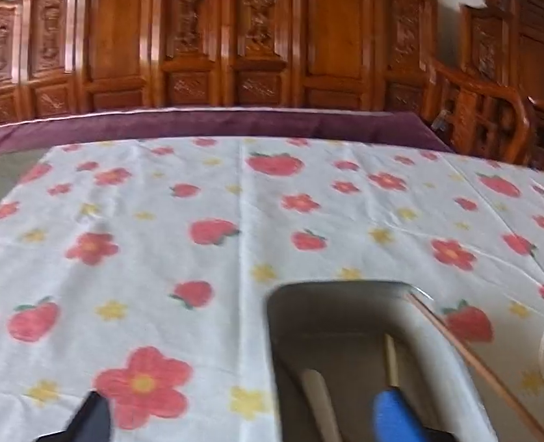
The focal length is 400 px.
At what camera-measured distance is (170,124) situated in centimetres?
105.2

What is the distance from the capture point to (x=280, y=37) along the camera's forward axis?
1186 millimetres

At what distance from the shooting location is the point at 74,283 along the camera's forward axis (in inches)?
13.12

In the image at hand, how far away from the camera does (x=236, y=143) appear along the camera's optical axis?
0.636 meters

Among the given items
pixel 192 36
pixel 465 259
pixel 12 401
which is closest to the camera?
pixel 12 401

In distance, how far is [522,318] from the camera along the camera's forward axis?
331 millimetres

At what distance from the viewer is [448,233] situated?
1.465 ft

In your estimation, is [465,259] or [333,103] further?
[333,103]

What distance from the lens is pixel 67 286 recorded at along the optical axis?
329 millimetres

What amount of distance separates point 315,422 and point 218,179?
35.7cm

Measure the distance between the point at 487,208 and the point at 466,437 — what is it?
40.7 cm

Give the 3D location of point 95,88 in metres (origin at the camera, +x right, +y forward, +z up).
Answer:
(-0.574, 1.197, 0.463)

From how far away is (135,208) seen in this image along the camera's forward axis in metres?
0.451

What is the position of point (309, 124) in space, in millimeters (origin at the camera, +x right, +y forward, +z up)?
(105, 1086, 269)

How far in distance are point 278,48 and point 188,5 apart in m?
0.322

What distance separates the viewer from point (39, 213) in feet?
1.437

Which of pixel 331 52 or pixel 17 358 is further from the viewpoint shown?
pixel 331 52

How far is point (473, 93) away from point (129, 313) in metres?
1.028

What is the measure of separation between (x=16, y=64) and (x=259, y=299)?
135.9 centimetres

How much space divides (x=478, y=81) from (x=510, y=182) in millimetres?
452

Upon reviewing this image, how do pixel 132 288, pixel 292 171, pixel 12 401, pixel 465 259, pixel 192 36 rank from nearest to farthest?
pixel 12 401 → pixel 132 288 → pixel 465 259 → pixel 292 171 → pixel 192 36

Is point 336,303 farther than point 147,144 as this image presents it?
No

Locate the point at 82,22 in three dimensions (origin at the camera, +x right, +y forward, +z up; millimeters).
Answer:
(-608, 1121, 697)
